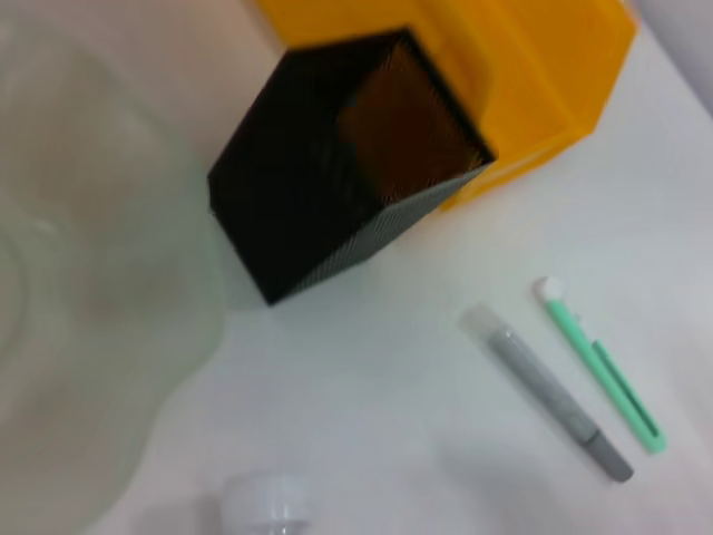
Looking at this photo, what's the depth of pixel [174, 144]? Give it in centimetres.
27.7
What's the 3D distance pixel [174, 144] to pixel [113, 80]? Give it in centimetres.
3.4
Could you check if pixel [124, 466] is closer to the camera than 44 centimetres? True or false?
true
